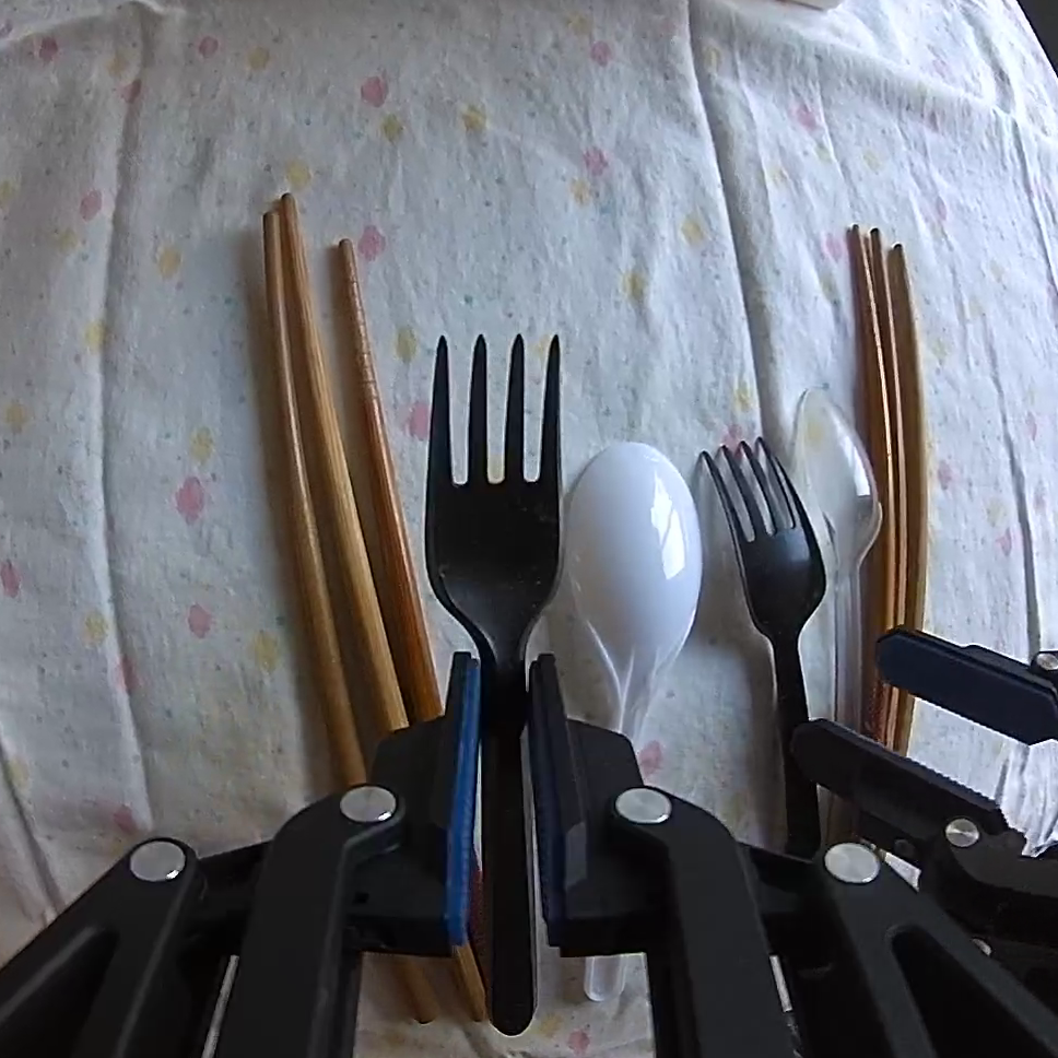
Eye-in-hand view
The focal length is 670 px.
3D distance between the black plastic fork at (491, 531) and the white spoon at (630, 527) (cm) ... 5.8
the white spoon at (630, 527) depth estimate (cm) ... 17.1
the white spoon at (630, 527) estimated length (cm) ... 7.8
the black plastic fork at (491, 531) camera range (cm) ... 12.5
